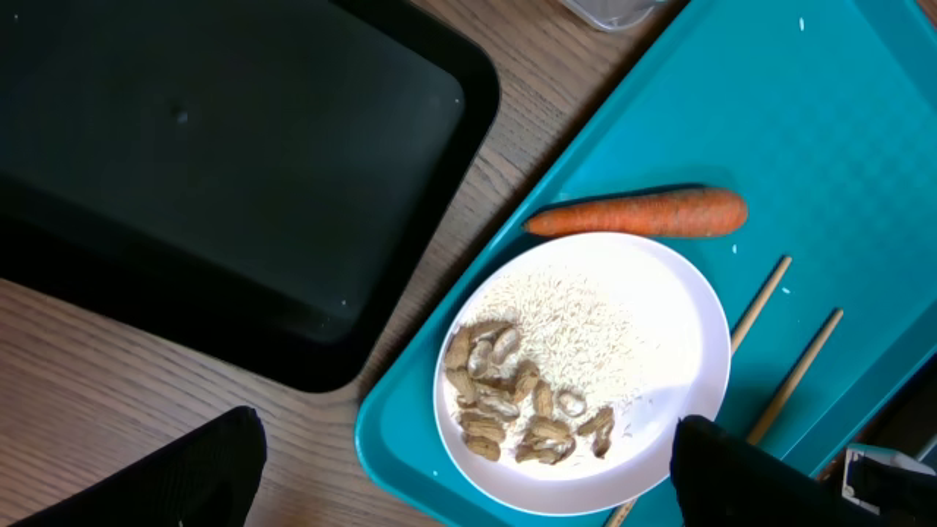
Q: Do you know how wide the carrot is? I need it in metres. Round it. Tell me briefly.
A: Something like 0.02 m.
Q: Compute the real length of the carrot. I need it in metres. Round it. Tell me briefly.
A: Roughly 0.12 m at its longest.
